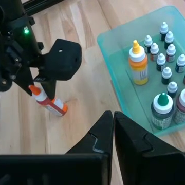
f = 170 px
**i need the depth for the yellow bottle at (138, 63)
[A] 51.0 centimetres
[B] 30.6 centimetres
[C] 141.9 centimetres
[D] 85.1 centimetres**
[B]

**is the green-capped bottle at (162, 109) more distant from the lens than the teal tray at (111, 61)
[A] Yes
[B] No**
[B]

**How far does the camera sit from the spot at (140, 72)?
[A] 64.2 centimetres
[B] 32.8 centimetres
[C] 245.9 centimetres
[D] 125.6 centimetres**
[B]

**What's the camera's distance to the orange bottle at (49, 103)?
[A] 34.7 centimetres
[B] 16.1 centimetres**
[A]

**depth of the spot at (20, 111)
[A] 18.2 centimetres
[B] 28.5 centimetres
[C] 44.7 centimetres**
[C]

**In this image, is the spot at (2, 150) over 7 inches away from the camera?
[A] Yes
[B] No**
[A]

